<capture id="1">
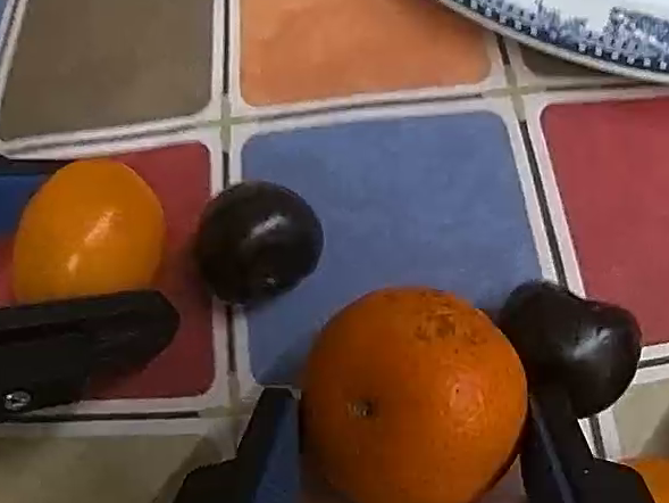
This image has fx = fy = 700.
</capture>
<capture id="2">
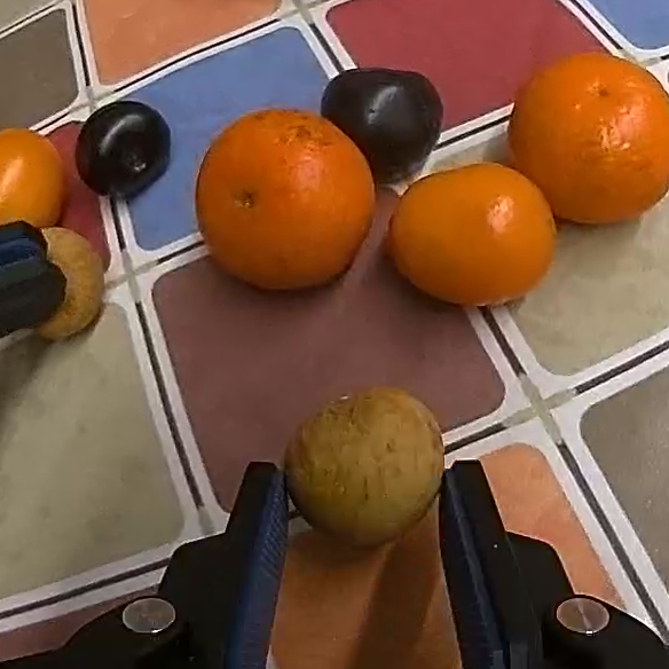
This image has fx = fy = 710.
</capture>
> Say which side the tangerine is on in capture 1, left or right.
left
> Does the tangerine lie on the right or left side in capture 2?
right
